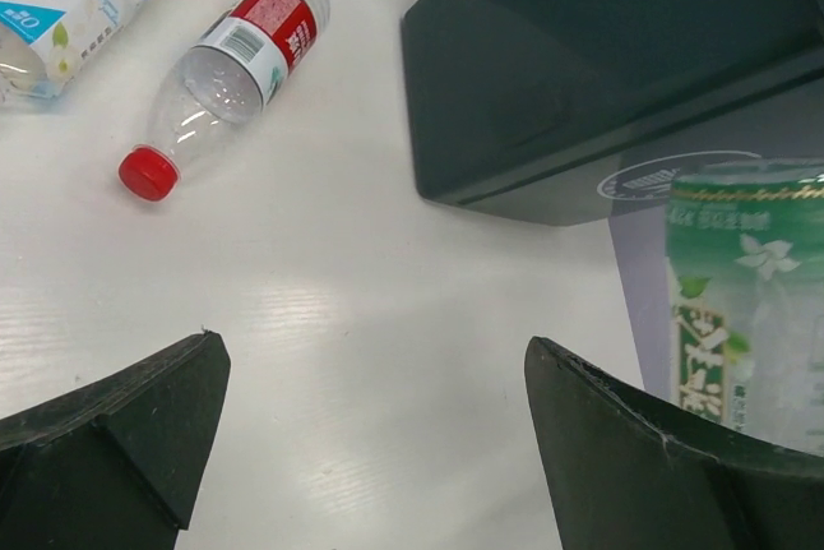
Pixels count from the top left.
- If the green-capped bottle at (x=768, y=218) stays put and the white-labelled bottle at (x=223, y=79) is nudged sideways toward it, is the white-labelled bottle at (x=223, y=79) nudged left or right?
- Right
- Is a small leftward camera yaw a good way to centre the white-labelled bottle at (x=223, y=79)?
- Yes
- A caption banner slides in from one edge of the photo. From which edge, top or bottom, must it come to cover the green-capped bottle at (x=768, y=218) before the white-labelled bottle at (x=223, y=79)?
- Bottom
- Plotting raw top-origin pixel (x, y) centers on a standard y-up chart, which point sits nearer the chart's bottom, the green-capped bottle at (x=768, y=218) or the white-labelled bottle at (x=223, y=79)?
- The white-labelled bottle
